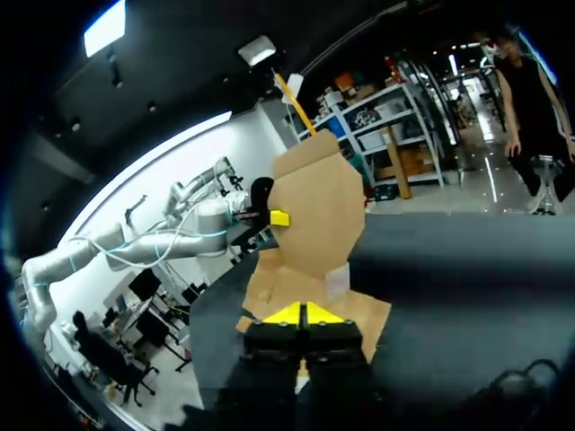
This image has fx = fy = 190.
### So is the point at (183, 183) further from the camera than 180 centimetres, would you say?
yes

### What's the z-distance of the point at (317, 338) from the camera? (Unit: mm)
69

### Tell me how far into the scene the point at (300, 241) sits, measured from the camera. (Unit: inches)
12.9

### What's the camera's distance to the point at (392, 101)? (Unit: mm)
1920

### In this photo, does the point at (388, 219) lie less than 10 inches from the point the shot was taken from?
no

